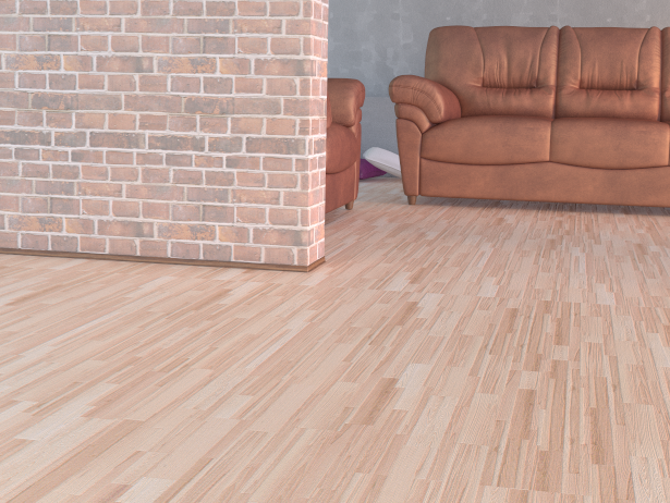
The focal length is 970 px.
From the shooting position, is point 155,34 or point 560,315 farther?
point 155,34

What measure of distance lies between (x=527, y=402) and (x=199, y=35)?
5.64 ft

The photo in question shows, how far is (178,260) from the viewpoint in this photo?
3.11 metres

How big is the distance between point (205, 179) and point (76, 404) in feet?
4.60

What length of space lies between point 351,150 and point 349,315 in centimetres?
198

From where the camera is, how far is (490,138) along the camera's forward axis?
4672 mm

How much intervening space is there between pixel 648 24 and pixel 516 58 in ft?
4.31

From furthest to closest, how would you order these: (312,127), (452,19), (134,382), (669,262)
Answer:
1. (452,19)
2. (669,262)
3. (312,127)
4. (134,382)

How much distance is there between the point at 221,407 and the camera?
173 cm

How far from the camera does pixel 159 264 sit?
3.12 meters

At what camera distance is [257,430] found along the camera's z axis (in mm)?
1620

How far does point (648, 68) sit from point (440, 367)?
3.66 meters

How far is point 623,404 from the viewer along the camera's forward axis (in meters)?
1.77

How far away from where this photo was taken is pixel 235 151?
3.02 meters

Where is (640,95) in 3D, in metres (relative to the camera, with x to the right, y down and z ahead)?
(1.64, -0.84, 5.07)

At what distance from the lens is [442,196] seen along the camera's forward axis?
15.8ft

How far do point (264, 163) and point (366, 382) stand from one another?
49.7 inches

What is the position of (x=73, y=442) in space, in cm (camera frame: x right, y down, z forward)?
(-41, 30, 156)

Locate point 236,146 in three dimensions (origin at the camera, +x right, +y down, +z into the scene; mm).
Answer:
(-304, -328, 3012)

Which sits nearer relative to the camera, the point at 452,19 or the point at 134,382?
the point at 134,382

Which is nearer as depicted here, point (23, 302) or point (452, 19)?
point (23, 302)

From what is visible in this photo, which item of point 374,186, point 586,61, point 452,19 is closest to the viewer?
point 586,61

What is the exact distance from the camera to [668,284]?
2898 millimetres
